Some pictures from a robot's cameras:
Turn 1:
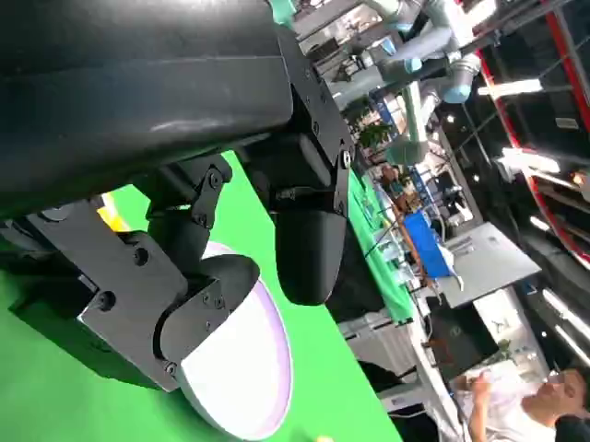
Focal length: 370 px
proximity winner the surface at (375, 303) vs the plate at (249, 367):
the plate at (249, 367)
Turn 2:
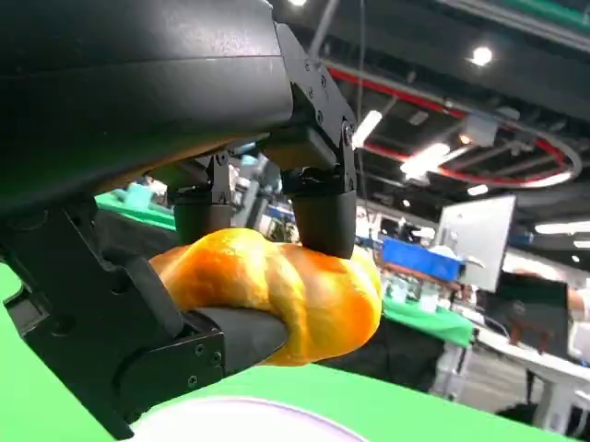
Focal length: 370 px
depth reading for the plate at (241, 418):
29 centimeters
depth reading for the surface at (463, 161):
537 centimeters
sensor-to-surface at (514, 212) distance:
122 centimeters
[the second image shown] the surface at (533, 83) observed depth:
334 centimeters
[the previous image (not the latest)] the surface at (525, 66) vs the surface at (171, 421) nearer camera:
the surface at (171, 421)
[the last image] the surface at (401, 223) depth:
576 centimeters
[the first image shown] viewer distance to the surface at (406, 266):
117 centimeters
